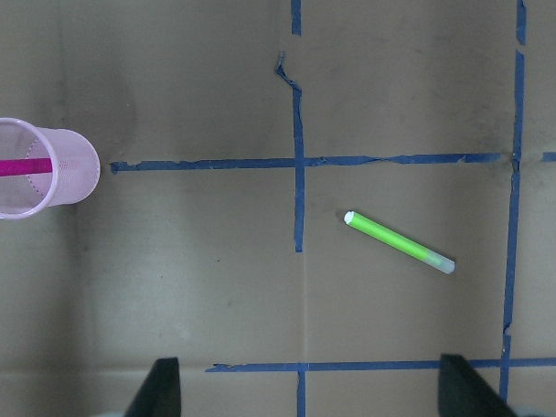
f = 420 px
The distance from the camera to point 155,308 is 49 cm.
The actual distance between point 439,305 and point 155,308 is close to 33 cm.
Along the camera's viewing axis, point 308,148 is 46 cm out.
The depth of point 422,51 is 45 cm.
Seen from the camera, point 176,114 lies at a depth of 46 cm.
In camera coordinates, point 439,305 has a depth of 48 cm.
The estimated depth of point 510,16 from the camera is 45 cm.
